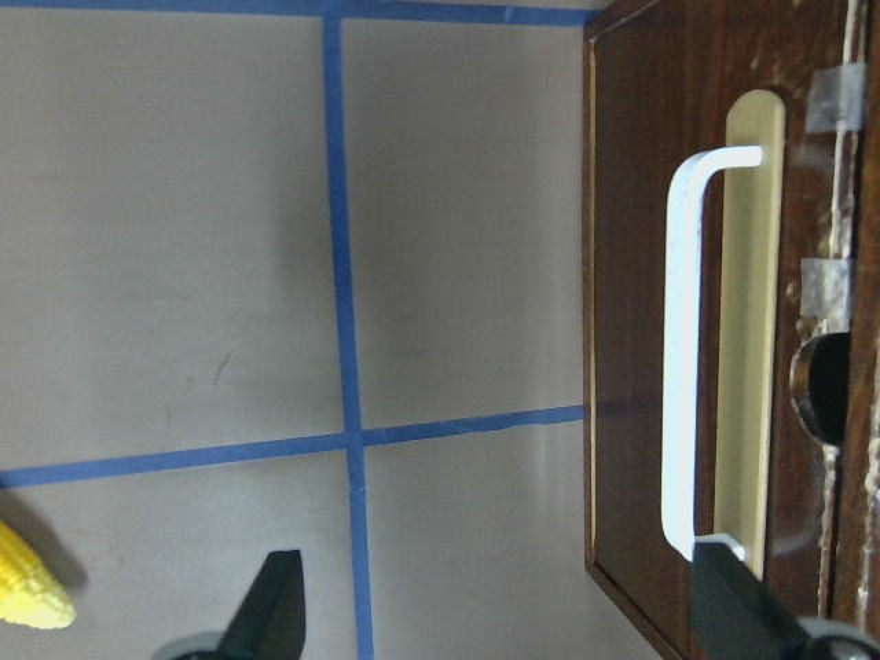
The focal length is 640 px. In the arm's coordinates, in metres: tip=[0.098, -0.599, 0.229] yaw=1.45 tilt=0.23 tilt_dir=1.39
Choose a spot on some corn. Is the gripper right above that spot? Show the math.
Corn: at (35, 601)
Where the gripper would land: (382, 383)
Error right in the image ≈ -0.183 m
Error up in the image ≈ -0.094 m
Image right, in the arm's axes = (cos(yaw), sin(yaw)) = (cos(1.45), sin(1.45)) = (0.121, 0.993)
Image up, in the arm's axes = (-sin(yaw), cos(yaw)) = (-0.993, 0.121)
Move = error right × image right + error up × image up = -0.183 × (0.121, 0.993) + (-0.094) × (-0.993, 0.121) = (0.071, -0.193) m
Goal = tip + move = (0.098, -0.599) + (0.071, -0.193) = (0.169, -0.792) m
Distance to move = √(0.071² + (-0.193)²) = 0.206 m
Lined up (within 0.02 m)? 0.206 ≥ 0.02, so no
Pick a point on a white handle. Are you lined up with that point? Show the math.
White handle: at (695, 172)
Where the gripper would land: (382, 383)
Error right in the image ≈ 0.098 m
Error up in the image ≈ 0.104 m
Image right, in the arm's axes = (cos(yaw), sin(yaw)) = (cos(1.45), sin(1.45)) = (0.121, 0.993)
Image up, in the arm's axes = (-sin(yaw), cos(yaw)) = (-0.993, 0.121)
Move = error right × image right + error up × image up = 0.098 × (0.121, 0.993) + 0.104 × (-0.993, 0.121) = (-0.091, 0.110) m
Goal = tip + move = (0.098, -0.599) + (-0.091, 0.110) = (0.007, -0.489) m
Distance to move = √((-0.091)² + 0.110²) = 0.143 m
Lined up (within 0.02 m)? 0.143 ≥ 0.02, so no
